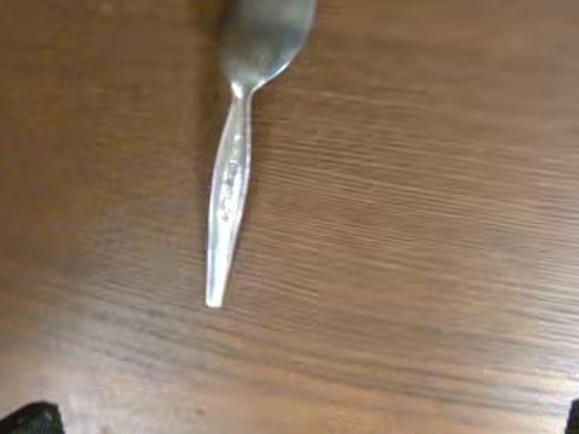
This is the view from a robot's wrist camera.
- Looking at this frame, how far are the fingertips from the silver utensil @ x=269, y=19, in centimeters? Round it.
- around 12 centimeters
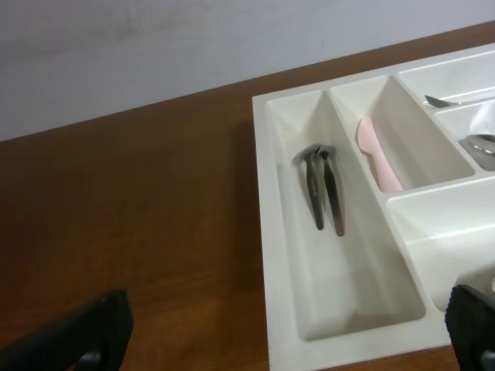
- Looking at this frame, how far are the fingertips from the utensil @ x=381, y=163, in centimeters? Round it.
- around 28 centimeters
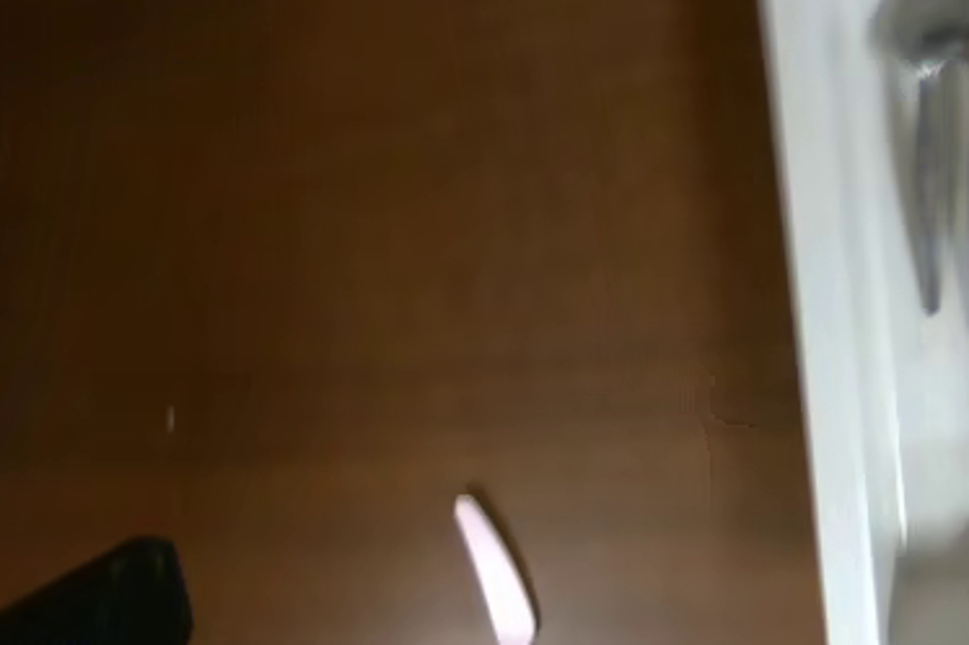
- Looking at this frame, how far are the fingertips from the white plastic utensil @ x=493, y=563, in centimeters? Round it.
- around 33 centimeters
